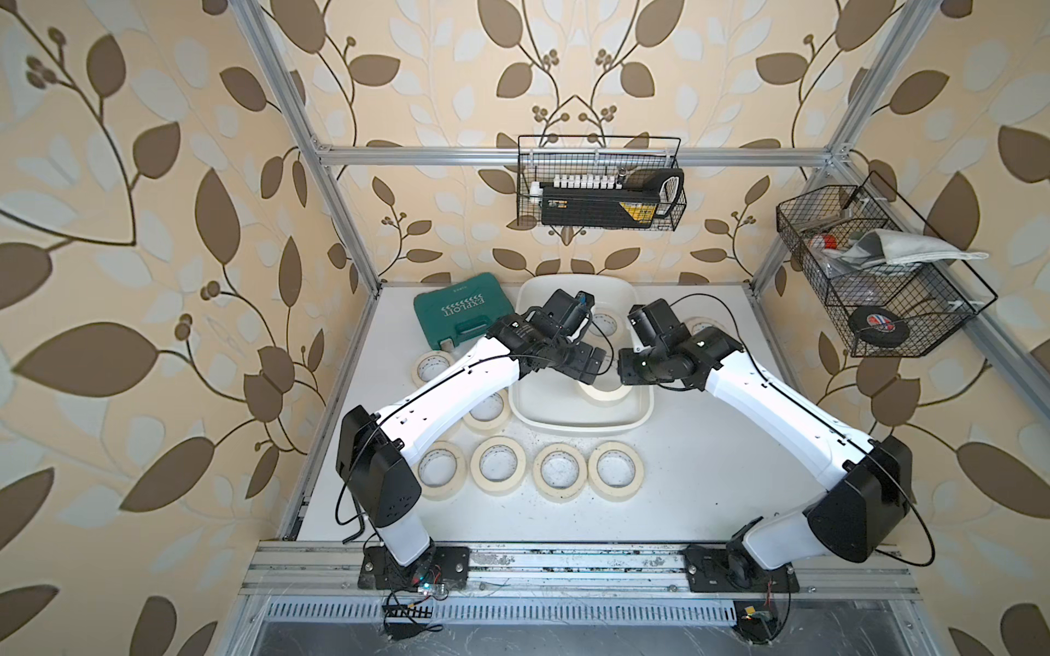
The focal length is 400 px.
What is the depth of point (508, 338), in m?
0.55
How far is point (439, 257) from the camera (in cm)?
119.2
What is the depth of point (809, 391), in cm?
105.3
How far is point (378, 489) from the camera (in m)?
0.43
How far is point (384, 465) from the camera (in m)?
0.42
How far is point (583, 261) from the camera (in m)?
1.21
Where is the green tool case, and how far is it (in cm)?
(441, 312), 110.8 cm
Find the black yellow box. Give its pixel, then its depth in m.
(646, 196), 0.850 m
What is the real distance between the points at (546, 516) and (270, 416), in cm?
60.4
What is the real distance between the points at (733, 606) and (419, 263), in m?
1.11
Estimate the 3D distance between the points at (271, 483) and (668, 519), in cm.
81.2
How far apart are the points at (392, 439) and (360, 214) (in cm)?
83.7
